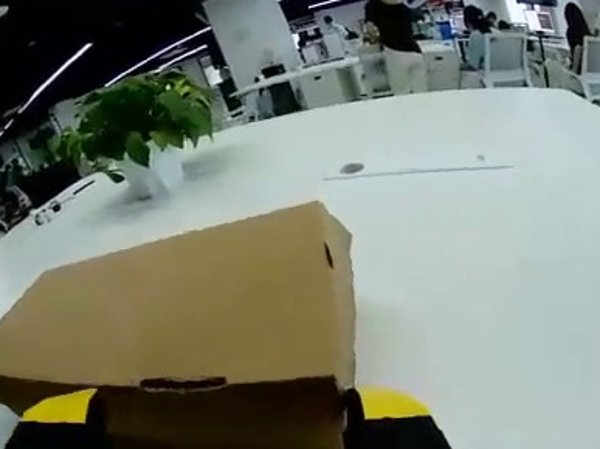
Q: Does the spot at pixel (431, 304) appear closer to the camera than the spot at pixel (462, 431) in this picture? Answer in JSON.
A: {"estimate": false}
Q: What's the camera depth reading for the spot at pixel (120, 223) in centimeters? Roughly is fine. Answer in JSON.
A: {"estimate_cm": 61}
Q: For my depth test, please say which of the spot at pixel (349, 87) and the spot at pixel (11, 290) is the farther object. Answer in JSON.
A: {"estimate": "spot at pixel (349, 87)"}
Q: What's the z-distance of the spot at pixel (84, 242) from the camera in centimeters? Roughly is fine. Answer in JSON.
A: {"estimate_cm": 59}
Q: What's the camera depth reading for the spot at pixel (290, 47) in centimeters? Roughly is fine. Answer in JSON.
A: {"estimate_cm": 506}
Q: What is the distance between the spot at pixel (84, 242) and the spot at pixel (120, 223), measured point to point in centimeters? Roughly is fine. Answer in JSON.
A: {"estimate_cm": 9}
